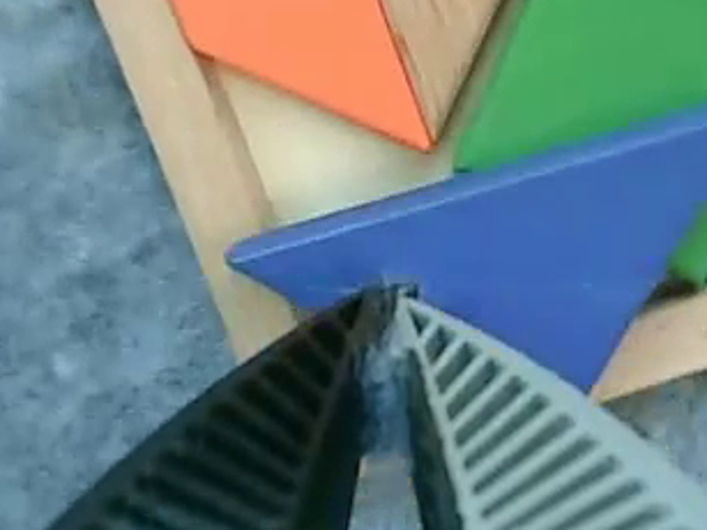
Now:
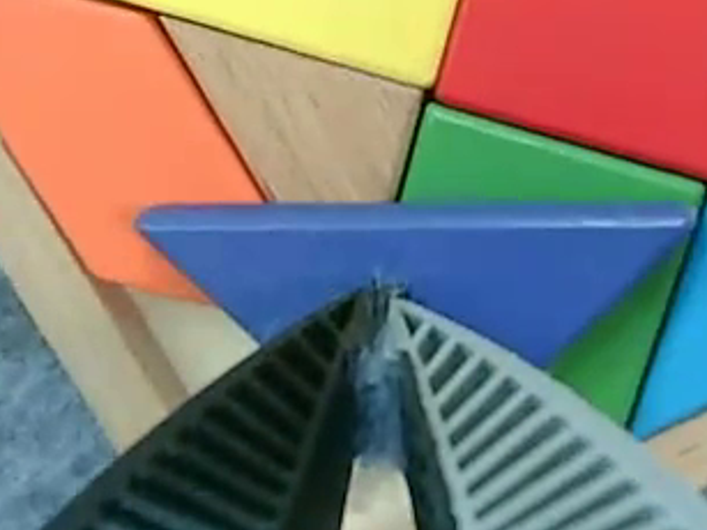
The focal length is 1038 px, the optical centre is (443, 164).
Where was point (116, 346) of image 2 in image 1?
[210, 121]
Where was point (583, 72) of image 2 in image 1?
out of view
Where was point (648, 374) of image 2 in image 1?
out of view
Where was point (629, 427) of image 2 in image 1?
out of view
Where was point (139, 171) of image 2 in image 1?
out of view
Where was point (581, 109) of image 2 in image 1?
out of view
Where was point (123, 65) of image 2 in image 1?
out of view
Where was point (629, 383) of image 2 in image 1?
out of view
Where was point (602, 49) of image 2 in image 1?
out of view
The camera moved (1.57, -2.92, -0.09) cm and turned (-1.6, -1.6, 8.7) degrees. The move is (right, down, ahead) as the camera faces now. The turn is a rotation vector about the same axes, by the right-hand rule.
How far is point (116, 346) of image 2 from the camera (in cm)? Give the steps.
In image 1: (210, 121)
Lens distortion: small
Without the rotation = (210, 121) rotated by (1.6, 1.6, -8.7) degrees = (234, 126)
Disparity in y = 126 - 346 = -220 px
Pixels from centre = 126 - 164 = -38 px
Depth = (focal length * move down - pixels from centre * move ahead) / disparity = (1038 * (-2.92) - (-38) * (-0.09)) / (-220) = (-3030.96 - 3.42) / (-220) = -3034.38 / (-220) = 13.8 cm
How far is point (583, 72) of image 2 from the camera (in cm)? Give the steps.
In image 1: out of view, so can't triangulate
Depth by eye: about 12.3 cm
